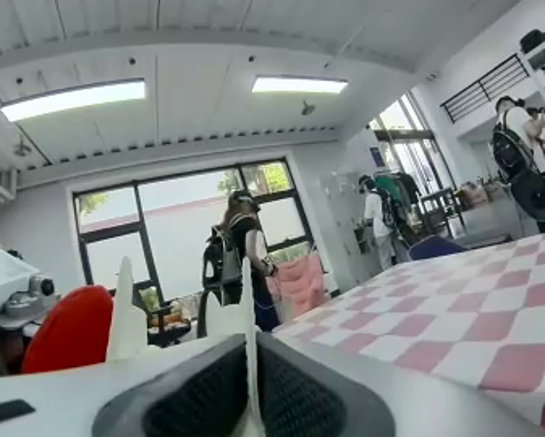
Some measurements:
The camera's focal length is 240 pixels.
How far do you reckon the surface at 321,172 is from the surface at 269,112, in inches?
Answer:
62.2 in
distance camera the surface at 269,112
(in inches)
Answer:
136.1 in
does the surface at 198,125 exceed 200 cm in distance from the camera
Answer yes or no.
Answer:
Yes
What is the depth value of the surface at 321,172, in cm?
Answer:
450.1 cm
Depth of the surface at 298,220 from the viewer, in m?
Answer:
4.406 m
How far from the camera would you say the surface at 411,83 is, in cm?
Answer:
323.1 cm
